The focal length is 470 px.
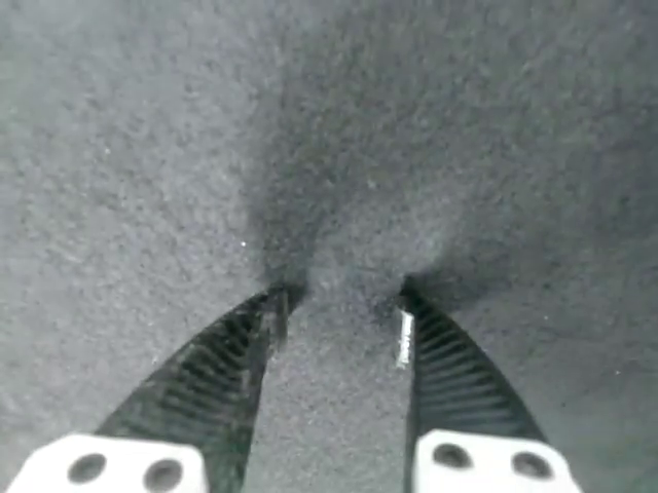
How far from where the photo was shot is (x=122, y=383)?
19.6 centimetres

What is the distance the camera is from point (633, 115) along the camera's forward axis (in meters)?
0.123

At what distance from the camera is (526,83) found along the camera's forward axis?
0.396 feet

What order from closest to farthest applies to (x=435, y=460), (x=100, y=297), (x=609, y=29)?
(x=435, y=460) → (x=609, y=29) → (x=100, y=297)

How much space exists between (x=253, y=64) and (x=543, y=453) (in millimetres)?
107

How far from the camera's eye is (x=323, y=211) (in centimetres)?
14.5

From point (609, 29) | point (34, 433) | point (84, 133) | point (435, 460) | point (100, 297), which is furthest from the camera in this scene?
point (34, 433)

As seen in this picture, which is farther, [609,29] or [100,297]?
[100,297]

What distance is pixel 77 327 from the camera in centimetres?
18.1

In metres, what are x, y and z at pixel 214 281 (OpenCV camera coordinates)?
(-0.038, 0.015, 0.164)

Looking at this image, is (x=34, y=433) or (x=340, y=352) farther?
(x=34, y=433)

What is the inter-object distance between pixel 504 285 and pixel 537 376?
48 millimetres

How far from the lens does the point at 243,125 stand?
0.132 m

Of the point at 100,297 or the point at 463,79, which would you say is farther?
the point at 100,297

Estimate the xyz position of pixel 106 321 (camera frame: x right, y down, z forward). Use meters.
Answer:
(-0.082, 0.031, 0.178)

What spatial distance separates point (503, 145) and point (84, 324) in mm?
161

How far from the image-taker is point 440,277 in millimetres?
156

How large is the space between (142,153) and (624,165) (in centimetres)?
13.8

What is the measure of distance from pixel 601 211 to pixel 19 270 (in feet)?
0.633

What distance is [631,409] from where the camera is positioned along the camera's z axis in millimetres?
187

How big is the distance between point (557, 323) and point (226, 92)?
0.437ft

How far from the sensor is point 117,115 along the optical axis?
0.133 metres

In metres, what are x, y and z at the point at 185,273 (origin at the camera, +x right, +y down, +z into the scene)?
(-0.048, 0.012, 0.163)
